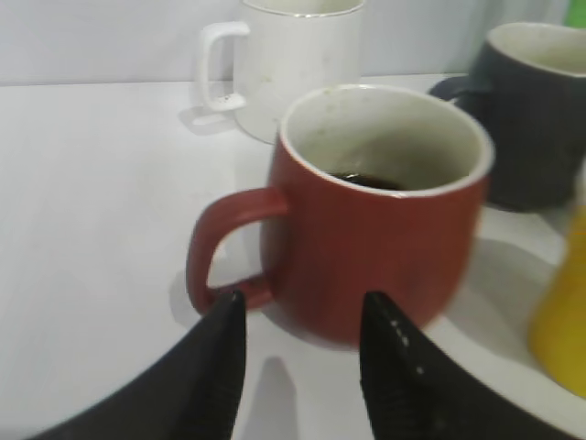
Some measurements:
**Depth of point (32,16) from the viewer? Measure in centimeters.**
about 33.3 centimeters

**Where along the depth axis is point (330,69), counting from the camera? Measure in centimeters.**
about 28.7 centimeters

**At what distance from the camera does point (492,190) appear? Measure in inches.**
about 10.4 inches

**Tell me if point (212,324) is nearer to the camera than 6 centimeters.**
no

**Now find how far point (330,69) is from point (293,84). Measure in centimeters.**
about 2.6 centimeters

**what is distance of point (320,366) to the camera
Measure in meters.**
about 0.183 meters

